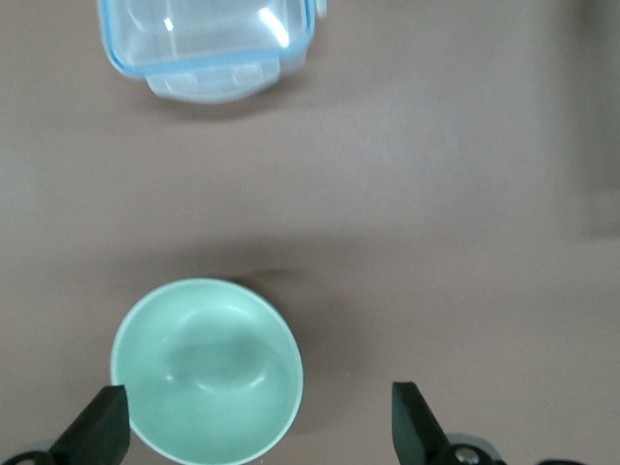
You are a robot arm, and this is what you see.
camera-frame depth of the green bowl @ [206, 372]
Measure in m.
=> 0.35 meters.
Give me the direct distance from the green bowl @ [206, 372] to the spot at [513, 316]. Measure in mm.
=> 237 millimeters.
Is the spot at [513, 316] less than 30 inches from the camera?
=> Yes.
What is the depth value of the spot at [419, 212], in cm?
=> 34 centimeters.
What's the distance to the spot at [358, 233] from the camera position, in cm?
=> 34 centimeters.
